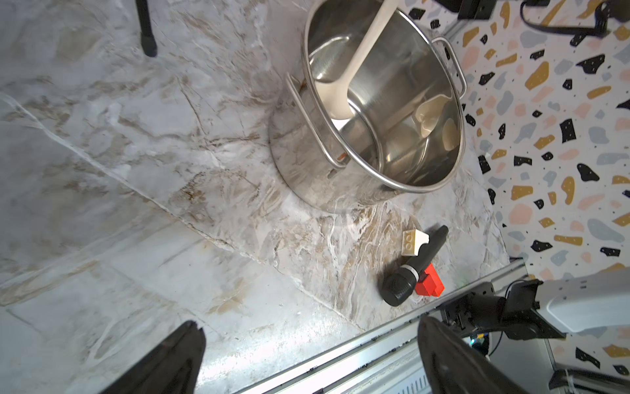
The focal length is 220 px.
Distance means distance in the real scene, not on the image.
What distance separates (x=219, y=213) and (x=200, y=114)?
0.469 ft

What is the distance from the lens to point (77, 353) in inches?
8.75

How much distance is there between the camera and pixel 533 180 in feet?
2.031

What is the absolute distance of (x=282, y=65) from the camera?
41.4 cm

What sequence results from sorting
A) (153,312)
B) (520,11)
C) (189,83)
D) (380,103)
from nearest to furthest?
(153,312)
(189,83)
(380,103)
(520,11)

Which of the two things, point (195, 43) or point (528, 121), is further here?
point (528, 121)

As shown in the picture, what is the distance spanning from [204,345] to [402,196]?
46.4cm

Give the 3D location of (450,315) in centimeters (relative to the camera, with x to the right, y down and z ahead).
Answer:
(29.1, 21.6, 46.2)

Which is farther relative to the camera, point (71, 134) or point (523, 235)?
point (523, 235)

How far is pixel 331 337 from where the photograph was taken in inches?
13.61

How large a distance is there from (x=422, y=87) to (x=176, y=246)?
43.5 centimetres

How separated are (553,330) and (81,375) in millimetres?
648

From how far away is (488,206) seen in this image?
635 mm

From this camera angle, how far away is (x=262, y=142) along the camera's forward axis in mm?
362

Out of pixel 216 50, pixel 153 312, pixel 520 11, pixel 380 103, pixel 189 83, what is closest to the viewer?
pixel 153 312

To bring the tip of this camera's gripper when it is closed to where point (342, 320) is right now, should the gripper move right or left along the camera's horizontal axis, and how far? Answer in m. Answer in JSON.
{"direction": "right", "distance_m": 0.051}

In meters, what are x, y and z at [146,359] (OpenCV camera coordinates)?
(-0.053, 0.046, 0.071)

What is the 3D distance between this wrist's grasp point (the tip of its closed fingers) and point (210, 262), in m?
0.239

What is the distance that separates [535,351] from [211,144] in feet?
2.995

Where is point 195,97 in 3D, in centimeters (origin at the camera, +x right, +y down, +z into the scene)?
(-17.3, -15.1, 32.9)

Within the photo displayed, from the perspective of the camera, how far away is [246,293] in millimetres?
304

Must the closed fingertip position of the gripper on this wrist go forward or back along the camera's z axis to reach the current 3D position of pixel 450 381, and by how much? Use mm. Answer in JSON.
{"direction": "back", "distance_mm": 20}

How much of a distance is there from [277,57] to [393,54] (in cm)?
20.7

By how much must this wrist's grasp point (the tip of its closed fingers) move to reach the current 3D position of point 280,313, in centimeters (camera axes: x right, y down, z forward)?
(-4.4, 9.5, 22.4)

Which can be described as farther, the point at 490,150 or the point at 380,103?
the point at 490,150

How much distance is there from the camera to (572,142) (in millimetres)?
553

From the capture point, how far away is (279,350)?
30.8cm
